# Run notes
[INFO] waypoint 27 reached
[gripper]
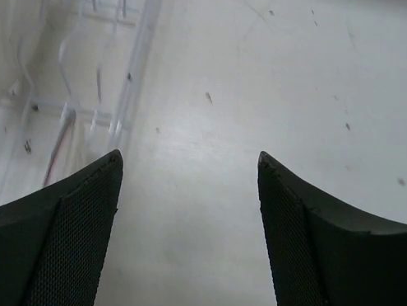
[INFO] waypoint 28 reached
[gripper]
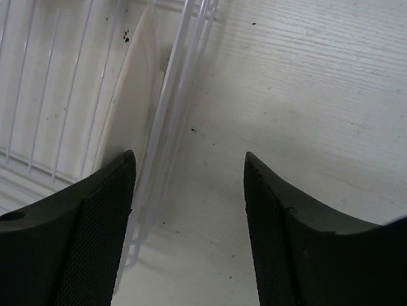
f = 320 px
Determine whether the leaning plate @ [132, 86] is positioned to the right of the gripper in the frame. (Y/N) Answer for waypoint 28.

N

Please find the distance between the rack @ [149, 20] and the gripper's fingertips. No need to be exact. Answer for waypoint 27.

9 inches

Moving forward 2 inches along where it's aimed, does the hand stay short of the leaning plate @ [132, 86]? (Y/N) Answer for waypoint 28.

N

